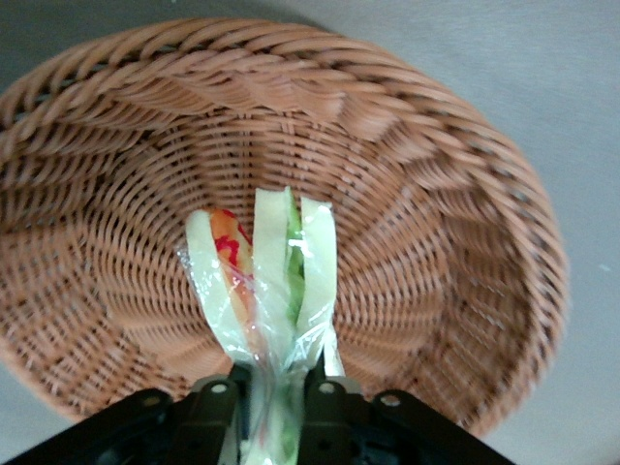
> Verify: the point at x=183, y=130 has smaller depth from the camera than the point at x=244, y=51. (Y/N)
N
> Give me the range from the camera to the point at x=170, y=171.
The depth is 184 millimeters.
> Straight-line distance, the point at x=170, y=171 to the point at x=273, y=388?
About 114 millimeters, straight-line.
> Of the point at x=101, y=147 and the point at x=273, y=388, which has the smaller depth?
The point at x=273, y=388, it seems.
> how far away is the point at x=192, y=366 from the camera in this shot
Roughly 268 millimeters from the viewpoint.
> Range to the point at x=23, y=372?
Estimated at 213 millimeters.
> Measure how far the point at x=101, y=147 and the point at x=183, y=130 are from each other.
I get 38 millimeters.
